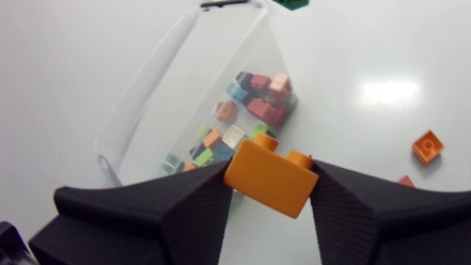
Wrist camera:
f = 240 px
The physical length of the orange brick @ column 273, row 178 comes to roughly 3.1 centimetres.
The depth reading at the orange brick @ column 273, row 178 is 8.4 centimetres.
